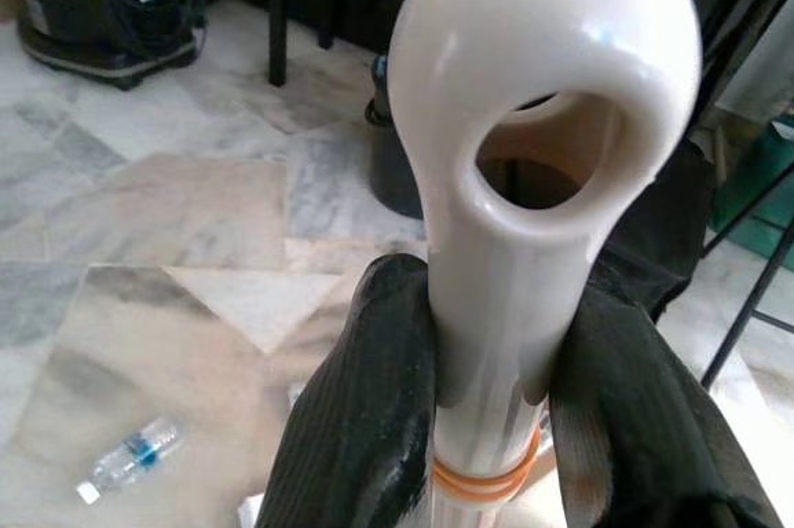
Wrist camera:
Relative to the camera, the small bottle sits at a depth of 710 mm.
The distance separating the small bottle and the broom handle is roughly 810 mm.
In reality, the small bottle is 44 mm wide.
